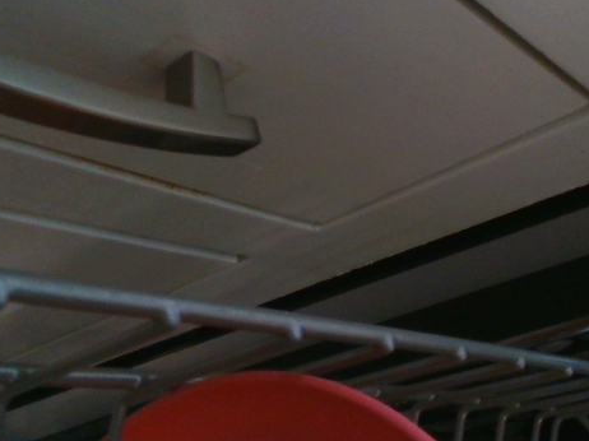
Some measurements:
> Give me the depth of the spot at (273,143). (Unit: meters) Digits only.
0.256
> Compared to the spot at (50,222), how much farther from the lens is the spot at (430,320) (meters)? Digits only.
0.120
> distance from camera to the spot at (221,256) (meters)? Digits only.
0.356
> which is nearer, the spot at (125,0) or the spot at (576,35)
spot at (125,0)
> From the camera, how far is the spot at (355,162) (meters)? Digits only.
0.278
